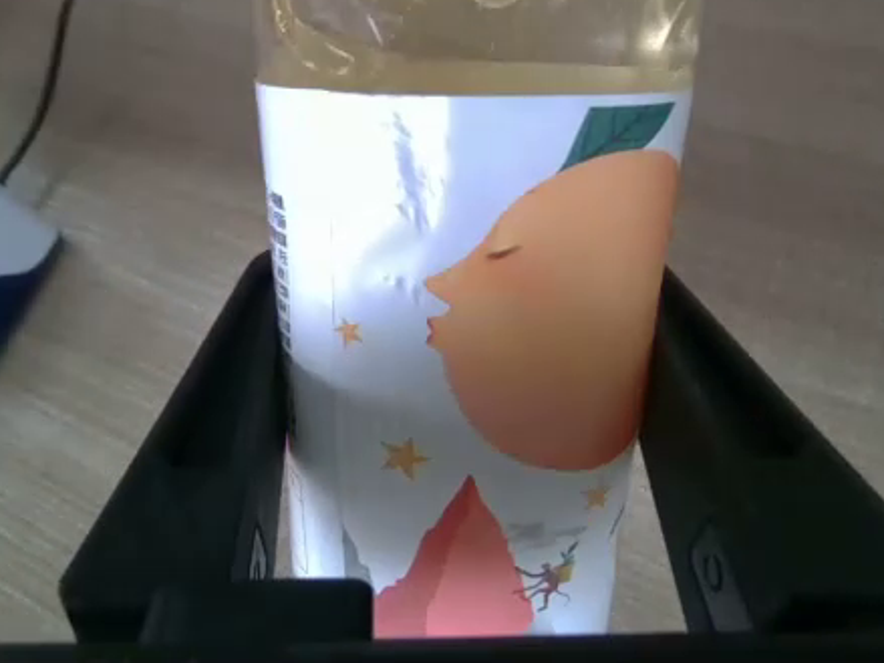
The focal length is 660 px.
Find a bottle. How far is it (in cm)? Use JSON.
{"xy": [478, 59], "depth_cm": 8.0}
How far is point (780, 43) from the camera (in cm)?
29.6
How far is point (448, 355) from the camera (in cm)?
9.3
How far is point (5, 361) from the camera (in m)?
0.29
